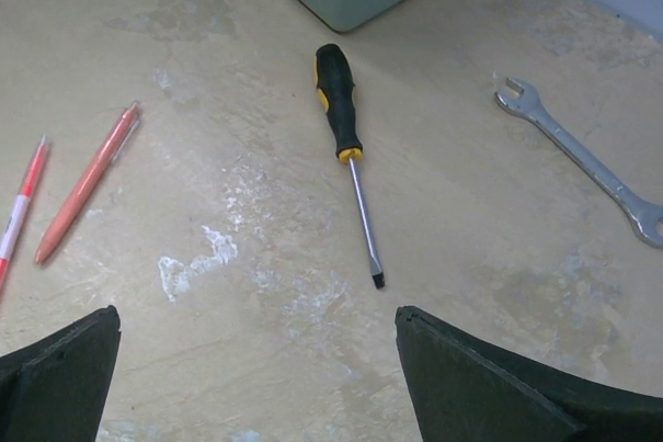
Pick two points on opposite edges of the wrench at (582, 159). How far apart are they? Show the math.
True span ≈ 14.2 cm
Endpoints: (513, 97), (656, 226)
Span in the image = √((656 - 513)² + (226 - 97)²) = 193 px
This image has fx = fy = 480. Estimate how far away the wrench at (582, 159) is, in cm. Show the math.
Distance from the camera = focal length × true span / span in the image = 480 × 14.2 / 193 = 35.3 cm
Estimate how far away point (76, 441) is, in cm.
11.3
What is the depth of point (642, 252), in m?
0.341
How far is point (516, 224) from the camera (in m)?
0.348
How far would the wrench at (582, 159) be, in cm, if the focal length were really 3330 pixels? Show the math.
Distance from the camera = focal length × true span / span in the image = 3330 × 14.2 / 193 = 245.0 cm
